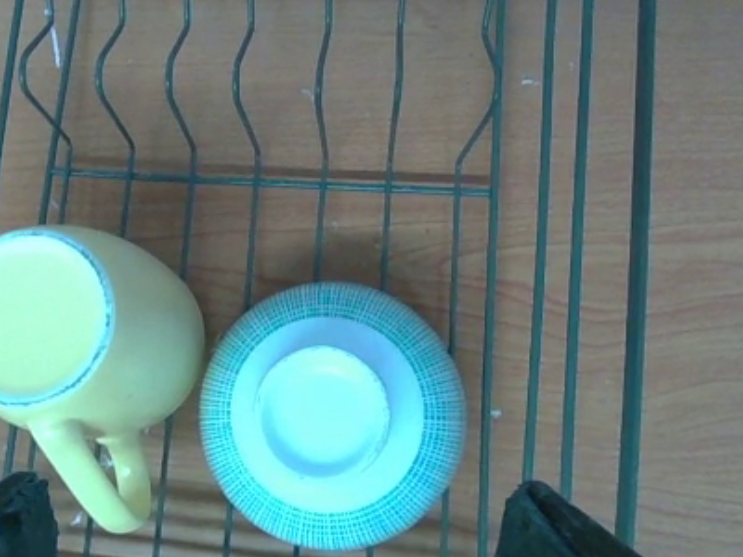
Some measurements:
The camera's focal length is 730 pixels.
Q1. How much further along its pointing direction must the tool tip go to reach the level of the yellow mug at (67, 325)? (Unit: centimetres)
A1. 11.8cm ahead.

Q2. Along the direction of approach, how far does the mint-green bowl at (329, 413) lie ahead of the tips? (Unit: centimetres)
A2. 13.2cm.

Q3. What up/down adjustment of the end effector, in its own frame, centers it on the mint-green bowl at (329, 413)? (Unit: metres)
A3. The gripper should go 0.095m down.

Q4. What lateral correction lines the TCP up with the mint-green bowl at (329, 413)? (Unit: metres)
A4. About 0.018m to the right.

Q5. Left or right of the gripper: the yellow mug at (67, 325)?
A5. Left, I think.

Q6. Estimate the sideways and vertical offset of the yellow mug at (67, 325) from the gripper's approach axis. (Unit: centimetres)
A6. You'd move 6.5cm to the left and 5.0cm down.

